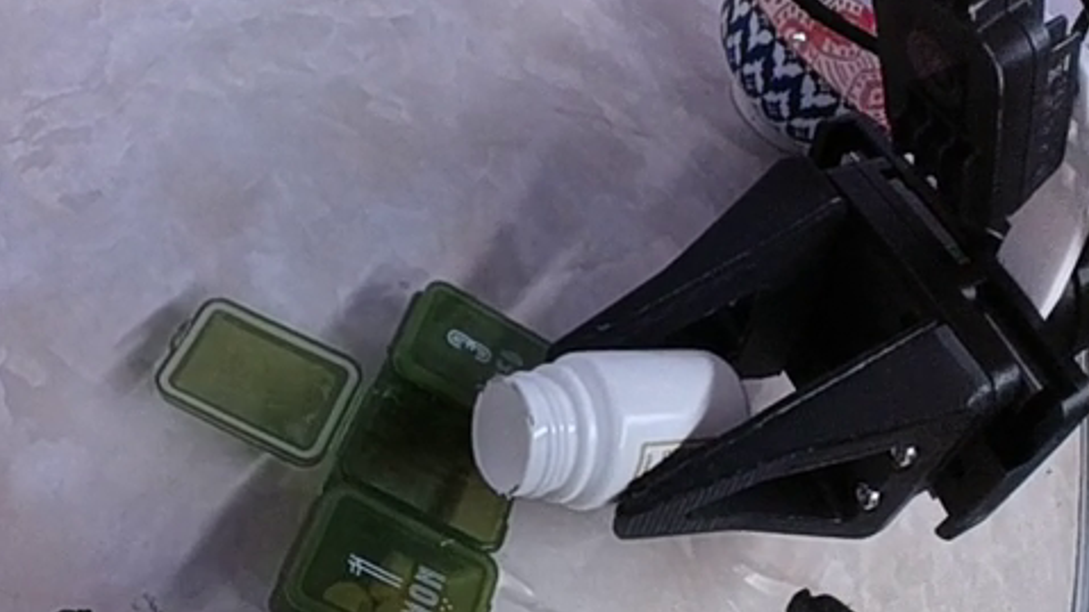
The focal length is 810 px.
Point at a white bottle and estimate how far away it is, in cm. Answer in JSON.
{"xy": [564, 431], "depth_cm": 15.0}
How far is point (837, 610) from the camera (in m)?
0.08
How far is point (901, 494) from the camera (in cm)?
15.7
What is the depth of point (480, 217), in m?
0.25
